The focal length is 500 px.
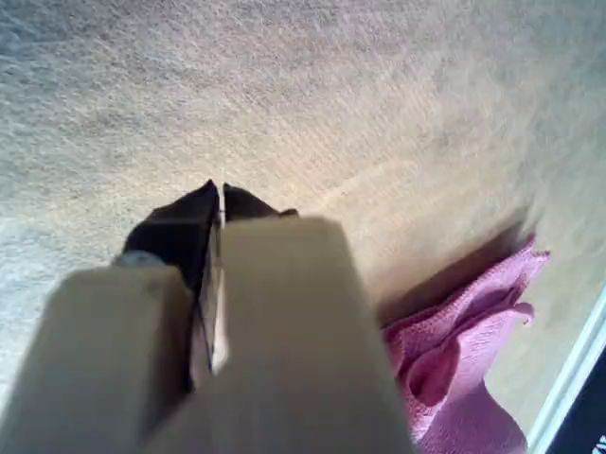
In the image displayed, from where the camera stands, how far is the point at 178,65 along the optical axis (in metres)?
0.080

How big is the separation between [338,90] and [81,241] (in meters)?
0.059

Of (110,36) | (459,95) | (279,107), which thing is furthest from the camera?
(459,95)

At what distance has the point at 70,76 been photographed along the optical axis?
0.071 meters

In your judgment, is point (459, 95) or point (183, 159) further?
point (459, 95)

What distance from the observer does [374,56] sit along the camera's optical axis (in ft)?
0.350

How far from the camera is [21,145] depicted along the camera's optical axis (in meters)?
0.072

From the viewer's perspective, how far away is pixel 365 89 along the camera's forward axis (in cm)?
11.0

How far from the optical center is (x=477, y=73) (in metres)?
0.138

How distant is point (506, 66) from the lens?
14.7cm

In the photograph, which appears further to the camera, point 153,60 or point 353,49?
point 353,49

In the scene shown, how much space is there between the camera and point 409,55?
11.4cm

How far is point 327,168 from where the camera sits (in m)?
0.115

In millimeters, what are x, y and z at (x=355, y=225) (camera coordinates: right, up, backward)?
(20, 2, -134)

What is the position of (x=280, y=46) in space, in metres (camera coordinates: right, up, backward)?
(0.000, 0.034, -0.090)

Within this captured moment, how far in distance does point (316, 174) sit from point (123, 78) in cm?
5.0

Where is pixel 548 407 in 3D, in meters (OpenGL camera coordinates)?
(0.309, -0.201, -0.574)

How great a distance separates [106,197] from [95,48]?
0.078 ft

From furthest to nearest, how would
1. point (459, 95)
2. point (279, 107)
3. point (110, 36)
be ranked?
point (459, 95) → point (279, 107) → point (110, 36)

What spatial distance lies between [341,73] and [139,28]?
0.146 feet

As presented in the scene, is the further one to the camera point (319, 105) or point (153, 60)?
point (319, 105)

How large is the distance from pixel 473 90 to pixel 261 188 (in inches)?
3.02
